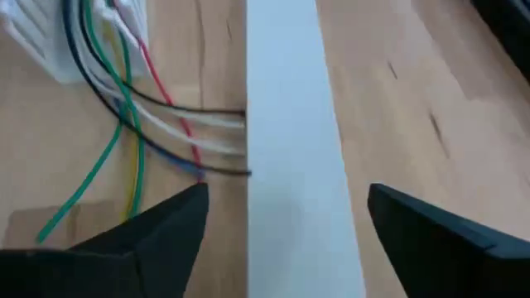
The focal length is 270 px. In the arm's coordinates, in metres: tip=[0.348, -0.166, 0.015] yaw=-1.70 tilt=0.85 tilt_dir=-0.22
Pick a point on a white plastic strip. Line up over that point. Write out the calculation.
White plastic strip: pixel (304, 263)
Going straight down, the gripper lands at: (281, 211)
Offset right in the picture ≈ 0.010 m
Offset up in the picture ≈ -0.024 m
Picture right, in the arm's axes = (cos(yaw), sin(yaw)) = (cos(-1.70), sin(-1.70)) = (-0.129, -0.992)
Picture up, in the arm's axes = (-sin(yaw), cos(yaw)) = (0.992, -0.129)
Move = offset right · picture right + offset up · picture up = 0.010 · (-0.129, -0.992) + (-0.024) · (0.992, -0.129) = (-0.025, -0.007) m
Target = tip + move = (0.348, -0.166) + (-0.025, -0.007) = (0.323, -0.173) m
Length of the move = √((-0.025)² + (-0.007)²) = 0.026 m
Lined up before moving (within 0.02 m)? 0.026 ≥ 0.02, so no
